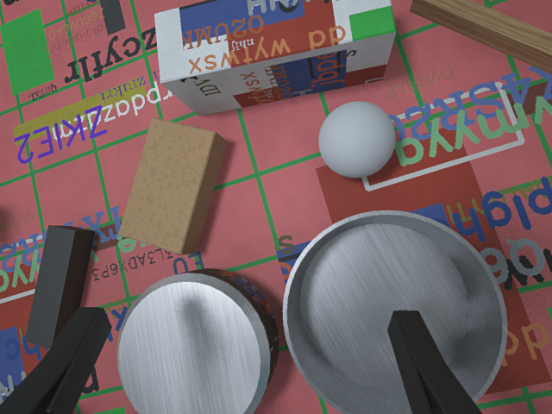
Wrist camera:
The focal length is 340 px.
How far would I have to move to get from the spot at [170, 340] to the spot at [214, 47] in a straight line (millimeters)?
Approx. 150 millimeters
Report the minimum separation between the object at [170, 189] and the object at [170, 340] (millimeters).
Approx. 10 millimeters
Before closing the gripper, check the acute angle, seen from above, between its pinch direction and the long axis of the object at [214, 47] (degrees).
Approx. 8 deg
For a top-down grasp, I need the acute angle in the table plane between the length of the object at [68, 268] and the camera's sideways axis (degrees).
Approx. 80 deg
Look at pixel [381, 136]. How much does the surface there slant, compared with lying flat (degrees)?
Approx. 36 deg
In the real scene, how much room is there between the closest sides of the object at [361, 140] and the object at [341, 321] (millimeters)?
Approx. 20 millimeters
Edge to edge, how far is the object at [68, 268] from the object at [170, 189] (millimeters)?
Approx. 32 millimeters
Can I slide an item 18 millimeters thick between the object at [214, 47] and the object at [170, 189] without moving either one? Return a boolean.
False
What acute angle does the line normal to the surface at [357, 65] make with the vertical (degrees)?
Approx. 90 deg
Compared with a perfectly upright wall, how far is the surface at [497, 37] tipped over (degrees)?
Approx. 1 deg
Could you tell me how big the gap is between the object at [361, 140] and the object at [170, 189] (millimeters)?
Approx. 59 millimeters
